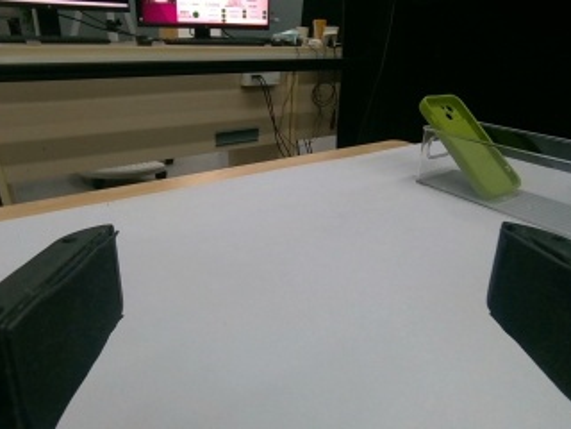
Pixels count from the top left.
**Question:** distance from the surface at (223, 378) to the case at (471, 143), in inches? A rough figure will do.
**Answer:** 15

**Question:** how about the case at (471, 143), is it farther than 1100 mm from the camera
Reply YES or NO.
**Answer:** NO

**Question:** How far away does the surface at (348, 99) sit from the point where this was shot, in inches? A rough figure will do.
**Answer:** 59

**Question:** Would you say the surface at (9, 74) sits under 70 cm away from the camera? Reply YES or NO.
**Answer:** NO

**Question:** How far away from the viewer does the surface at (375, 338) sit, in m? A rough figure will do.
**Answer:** 0.25

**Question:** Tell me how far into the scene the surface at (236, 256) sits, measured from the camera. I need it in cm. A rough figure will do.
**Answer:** 33

